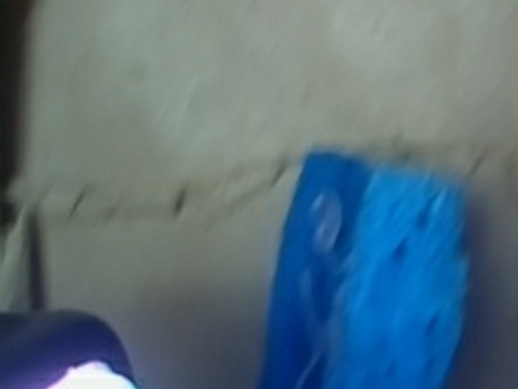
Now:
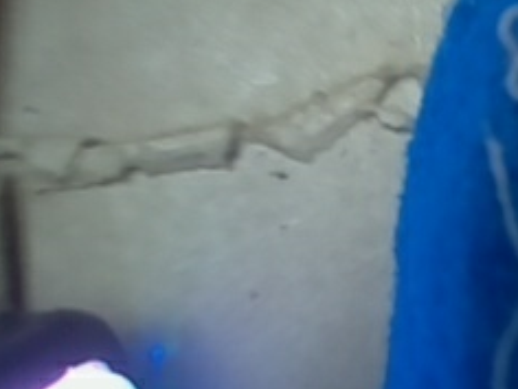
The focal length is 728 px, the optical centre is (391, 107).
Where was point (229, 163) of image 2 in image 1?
[176, 215]
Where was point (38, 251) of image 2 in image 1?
[52, 258]
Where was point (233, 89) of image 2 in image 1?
[181, 160]
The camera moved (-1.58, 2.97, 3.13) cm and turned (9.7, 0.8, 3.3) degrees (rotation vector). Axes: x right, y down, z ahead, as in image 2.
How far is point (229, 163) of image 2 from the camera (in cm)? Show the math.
In image 1: (176, 215)
Lens distortion: small
Without the rotation = (176, 215) rotated by (-9.7, -0.8, -3.3) degrees = (166, 360)
Parallax in y = 360 − 163 = 197 px
Pixels from centre = 360 − 107 = 253 px
Depth = (focal length × move down − pixels from centre × move ahead) / parallax = (728 × 2.97 − 253 × 3.13) / 197 = (2162.16 − 791.89) / 197 = 1370.27 / 197 = 7.0 cm
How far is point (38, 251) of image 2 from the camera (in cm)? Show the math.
In image 1: (52, 258)
Lens distortion: too large to triangulate
Depth by eye ≈ 7.2 cm
